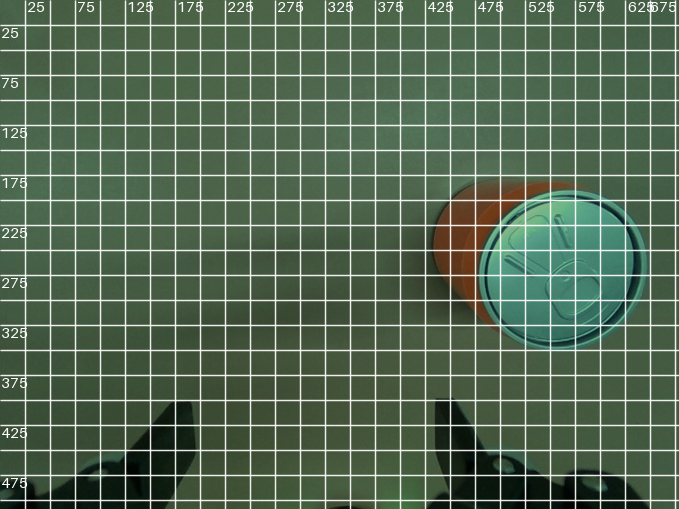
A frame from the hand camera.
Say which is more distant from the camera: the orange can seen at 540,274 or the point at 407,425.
The point at 407,425.

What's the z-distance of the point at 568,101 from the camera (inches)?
About 21.9 inches.

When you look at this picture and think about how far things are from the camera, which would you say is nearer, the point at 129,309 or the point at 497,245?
The point at 497,245.

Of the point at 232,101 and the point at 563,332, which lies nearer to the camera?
The point at 563,332.

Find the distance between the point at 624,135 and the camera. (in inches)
About 22.1 inches.

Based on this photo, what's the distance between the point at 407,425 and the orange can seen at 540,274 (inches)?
About 14.6 inches.

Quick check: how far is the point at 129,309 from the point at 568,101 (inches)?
About 28.0 inches.

